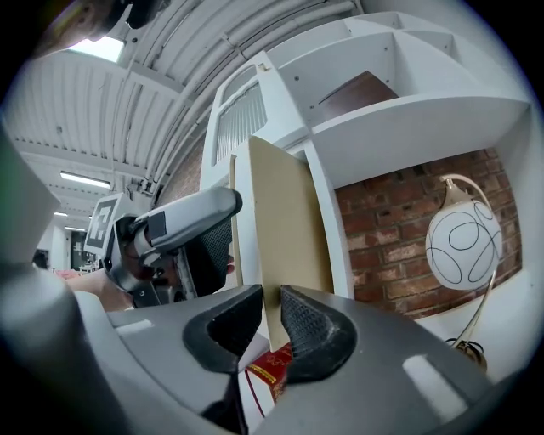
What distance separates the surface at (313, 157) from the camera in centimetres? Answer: 16.9 centimeters
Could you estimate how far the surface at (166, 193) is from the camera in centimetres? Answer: 204.6 centimeters
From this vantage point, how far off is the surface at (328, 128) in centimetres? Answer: 15.8 centimeters
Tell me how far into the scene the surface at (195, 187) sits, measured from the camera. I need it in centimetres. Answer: 113.1 centimeters
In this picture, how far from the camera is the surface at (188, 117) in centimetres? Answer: 103.3 centimeters
